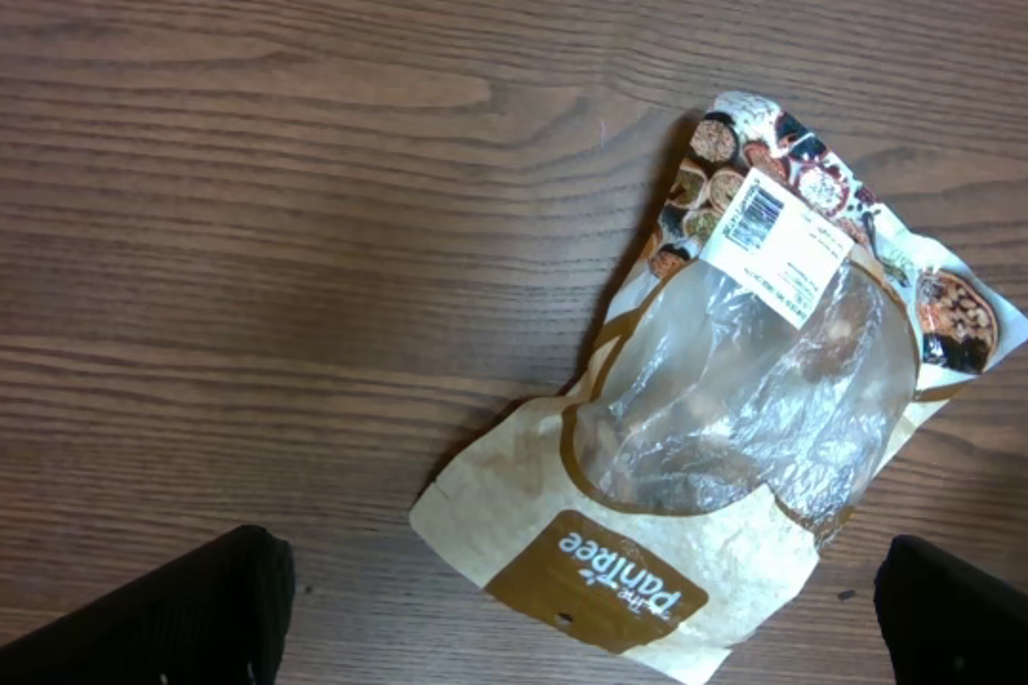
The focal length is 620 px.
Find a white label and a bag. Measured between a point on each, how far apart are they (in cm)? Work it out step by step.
White label: at (777, 246), depth ≈ 21.6 cm
Bag: at (638, 510), depth ≈ 22.1 cm
Offset across the image ≈ 10.6 cm
Depth offset = 22.1 − 21.6 = 0.5 cm
Total distance = √(offset across the image² + depth offset²) = √(10.6² + 0.5²) = 10.6 cm
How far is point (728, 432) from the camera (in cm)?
21.9
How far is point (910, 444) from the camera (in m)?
0.283
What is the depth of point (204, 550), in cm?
8.2
